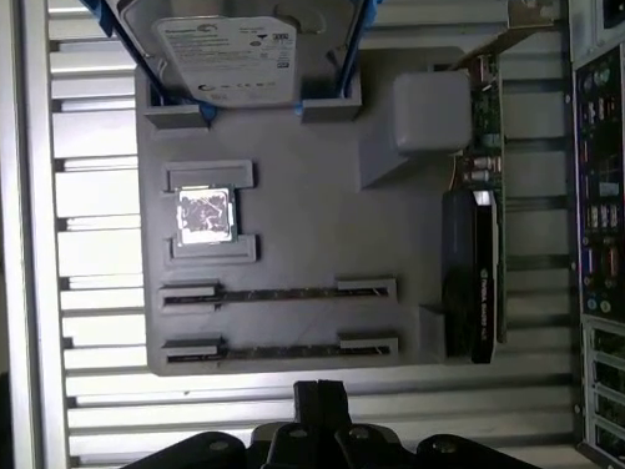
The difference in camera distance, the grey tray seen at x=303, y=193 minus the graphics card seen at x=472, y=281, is 63mm.
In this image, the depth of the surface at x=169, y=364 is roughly 291mm.
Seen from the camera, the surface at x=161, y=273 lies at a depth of 311mm.
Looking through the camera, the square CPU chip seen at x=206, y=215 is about 305mm away.
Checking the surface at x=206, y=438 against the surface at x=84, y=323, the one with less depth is the surface at x=206, y=438.
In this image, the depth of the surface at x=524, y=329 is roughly 338mm.
